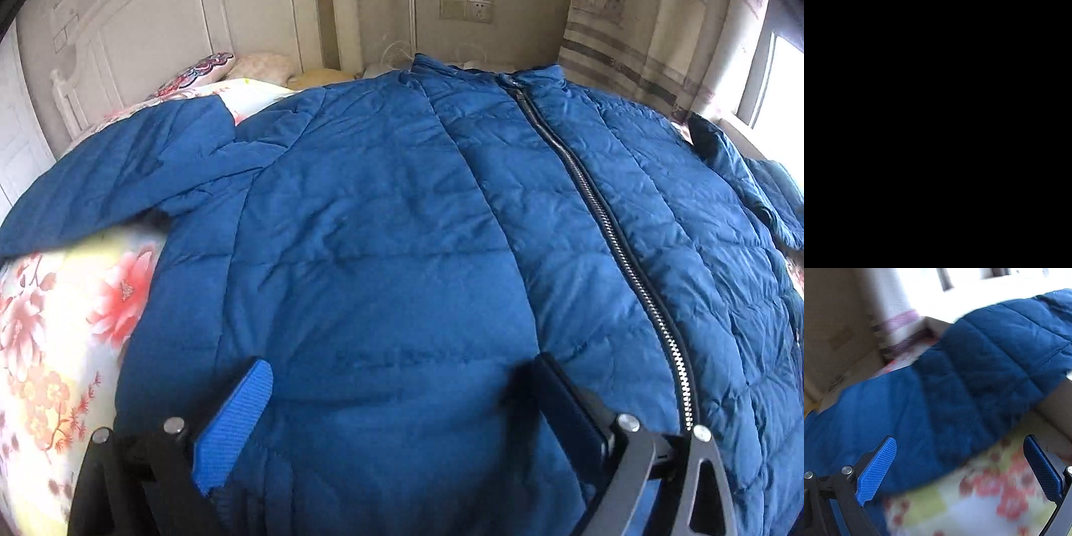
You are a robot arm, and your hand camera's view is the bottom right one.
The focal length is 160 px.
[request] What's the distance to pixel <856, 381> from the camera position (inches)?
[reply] ~29.3 inches
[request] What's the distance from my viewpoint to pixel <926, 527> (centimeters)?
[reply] ~12.4 centimeters
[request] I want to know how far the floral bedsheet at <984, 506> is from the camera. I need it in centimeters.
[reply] ~11.9 centimeters
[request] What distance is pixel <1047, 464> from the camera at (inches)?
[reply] ~2.6 inches
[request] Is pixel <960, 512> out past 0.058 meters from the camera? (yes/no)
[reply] yes
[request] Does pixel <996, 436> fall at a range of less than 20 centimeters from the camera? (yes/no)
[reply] yes
